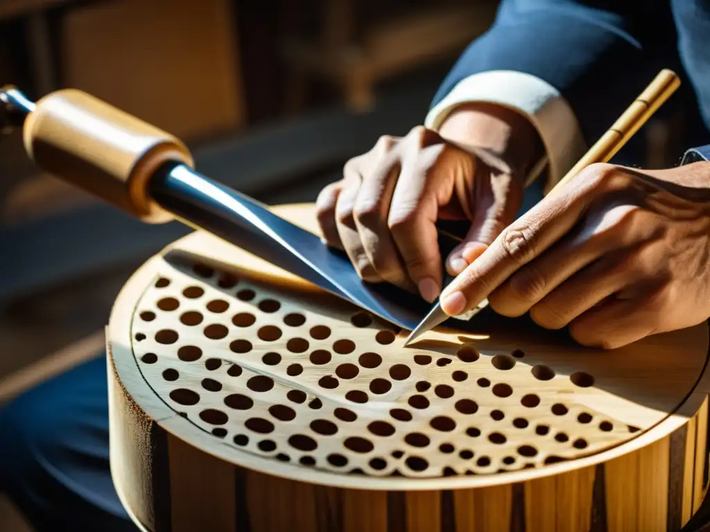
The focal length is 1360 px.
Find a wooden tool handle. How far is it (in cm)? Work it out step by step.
Position in the image: (101, 150)
Endpoints: (30, 113), (171, 215)
Size in pixels = √((171 − 30)² + (215 − 113)²) = 174 px
Physical size ≈ 9.2 cm
Depth = focal length × physical size ÷ size in pixels = 1360 × 9.2 ÷ 174 = 71.9 cm
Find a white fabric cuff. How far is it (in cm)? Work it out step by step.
Position in the image: (527, 104)
Endpoints: (459, 82), (585, 147)
Size in pixels = √((585 − 459)² + (147 − 82)²) = 142 px
Physical size ≈ 7.7 cm
Depth = focal length × physical size ÷ size in pixels = 1360 × 7.7 ÷ 142 = 73.7 cm
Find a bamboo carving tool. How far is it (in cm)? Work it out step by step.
Position in the image: (590, 158)
Endpoints: (407, 343), (675, 75)
Size in pixels = √((675 − 407)² + (343 − 75)²) = 379 px
Physical size ≈ 17.7 cm
Depth = focal length × physical size ÷ size in pixels = 1360 × 17.7 ÷ 379 = 63.5 cm
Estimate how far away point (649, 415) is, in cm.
57.0
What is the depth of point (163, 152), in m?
0.712
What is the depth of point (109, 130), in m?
0.713
